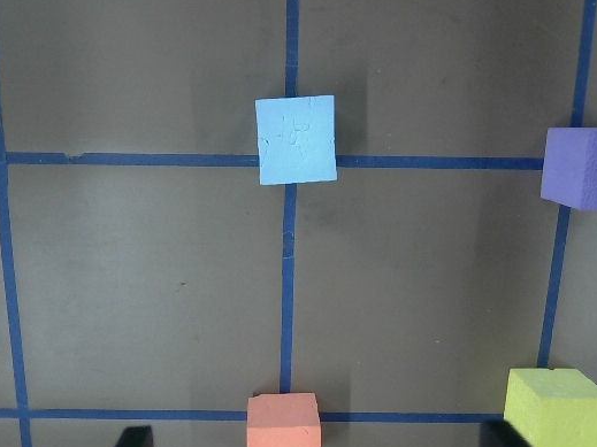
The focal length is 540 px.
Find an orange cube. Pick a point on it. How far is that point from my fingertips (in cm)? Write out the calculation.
Where the fingertips would meet: pixel (313, 434), depth ≈ 16.0 cm
Orange cube: pixel (284, 440), depth ≈ 43.8 cm
Forward = object depth − fingertip depth = 43.8 − 16.0 = 27.8 cm
Right of the fingertips ≈ -0.3 cm
Down from the fingertips ≈ 10.5 cm
Total distance = √(forward² + right² + down²) = √(27.8² + (-0.3)² + 10.5²) = 29.7 cm
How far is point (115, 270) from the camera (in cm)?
46.8
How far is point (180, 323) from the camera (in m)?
0.479
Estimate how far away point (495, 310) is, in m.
0.477
